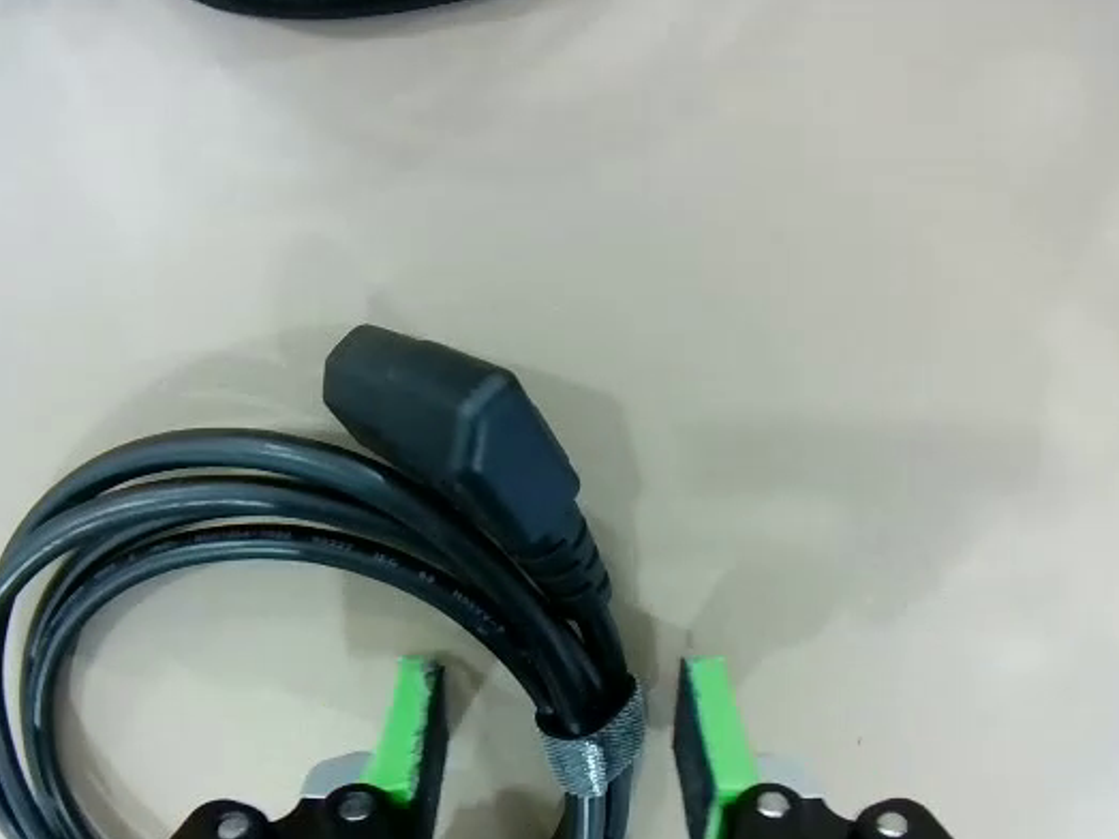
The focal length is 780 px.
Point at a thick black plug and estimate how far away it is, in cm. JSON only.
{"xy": [441, 414], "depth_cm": 10.2}
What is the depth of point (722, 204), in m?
0.130
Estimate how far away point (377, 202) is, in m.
0.128
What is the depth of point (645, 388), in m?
0.139
